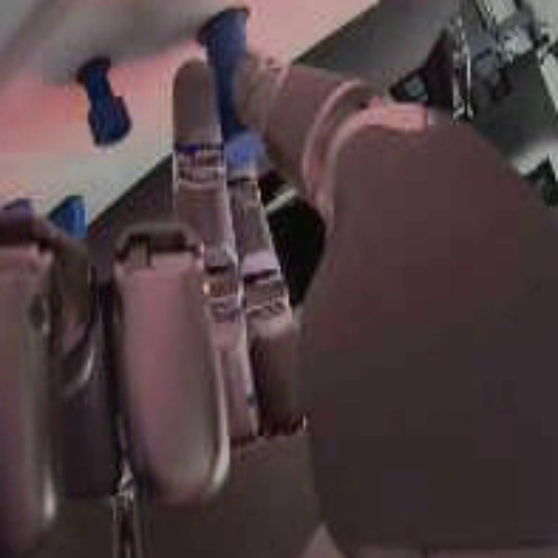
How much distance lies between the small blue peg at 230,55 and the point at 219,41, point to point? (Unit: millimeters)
Approx. 7 mm.
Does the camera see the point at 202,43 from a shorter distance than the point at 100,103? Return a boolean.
False
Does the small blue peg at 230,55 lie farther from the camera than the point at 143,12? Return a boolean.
True
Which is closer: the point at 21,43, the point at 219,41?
The point at 21,43.
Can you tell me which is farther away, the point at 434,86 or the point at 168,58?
The point at 434,86.
